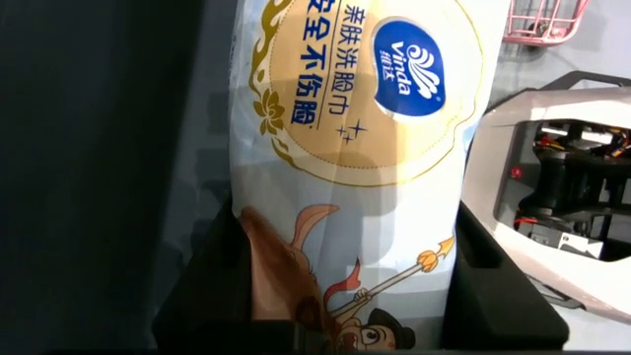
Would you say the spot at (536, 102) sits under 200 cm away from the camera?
yes
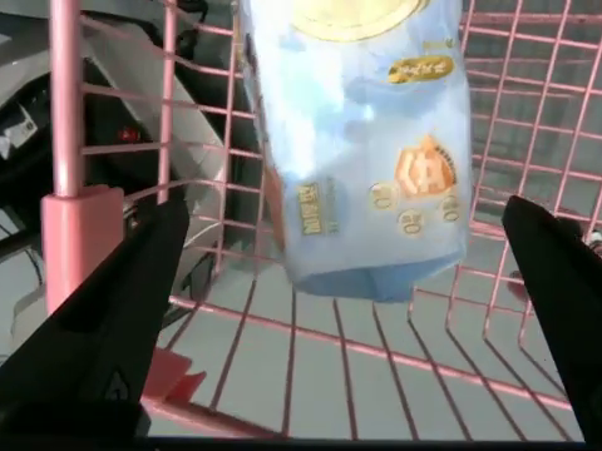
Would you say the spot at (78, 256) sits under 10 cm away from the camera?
no
